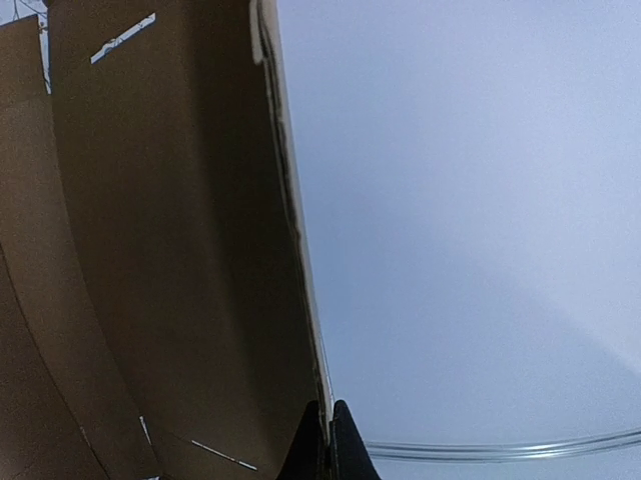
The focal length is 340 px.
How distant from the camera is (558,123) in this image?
436 millimetres

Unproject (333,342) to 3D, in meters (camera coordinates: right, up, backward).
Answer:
(0.022, -0.213, -0.678)

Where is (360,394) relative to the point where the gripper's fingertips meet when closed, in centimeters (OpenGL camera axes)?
(8.1, -28.6, -59.3)

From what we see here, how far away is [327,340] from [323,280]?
133 millimetres

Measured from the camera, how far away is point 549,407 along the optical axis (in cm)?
53.8

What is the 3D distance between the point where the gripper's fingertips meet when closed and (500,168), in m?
0.516

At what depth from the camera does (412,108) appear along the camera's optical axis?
0.519 metres

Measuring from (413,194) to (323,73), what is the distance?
26.5 centimetres

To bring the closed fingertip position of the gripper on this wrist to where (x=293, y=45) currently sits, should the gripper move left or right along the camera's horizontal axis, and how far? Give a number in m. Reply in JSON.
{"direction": "left", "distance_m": 0.053}

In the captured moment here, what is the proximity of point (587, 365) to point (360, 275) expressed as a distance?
0.499m

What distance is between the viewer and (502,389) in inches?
22.40

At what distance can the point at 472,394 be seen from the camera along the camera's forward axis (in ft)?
1.948

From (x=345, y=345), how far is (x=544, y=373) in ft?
1.349

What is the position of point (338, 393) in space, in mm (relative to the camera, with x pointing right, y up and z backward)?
(36, -345, -707)

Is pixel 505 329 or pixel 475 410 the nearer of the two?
pixel 505 329

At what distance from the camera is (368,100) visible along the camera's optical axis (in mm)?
542

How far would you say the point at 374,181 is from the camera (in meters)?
0.572

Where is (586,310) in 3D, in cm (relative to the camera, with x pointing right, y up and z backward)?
(47.7, -13.0, -47.9)

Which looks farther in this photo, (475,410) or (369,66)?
(475,410)

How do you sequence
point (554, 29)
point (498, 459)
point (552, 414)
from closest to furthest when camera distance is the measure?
point (554, 29)
point (552, 414)
point (498, 459)

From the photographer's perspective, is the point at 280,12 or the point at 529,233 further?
the point at 280,12

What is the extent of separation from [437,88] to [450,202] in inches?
7.45

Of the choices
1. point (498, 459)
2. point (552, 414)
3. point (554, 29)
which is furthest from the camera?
point (498, 459)

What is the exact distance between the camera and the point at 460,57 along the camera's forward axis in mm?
469

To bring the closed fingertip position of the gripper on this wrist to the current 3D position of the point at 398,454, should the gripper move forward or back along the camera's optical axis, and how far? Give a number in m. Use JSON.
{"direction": "back", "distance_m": 0.030}

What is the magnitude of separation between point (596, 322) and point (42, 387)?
0.784 meters

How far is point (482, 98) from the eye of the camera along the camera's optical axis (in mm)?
474
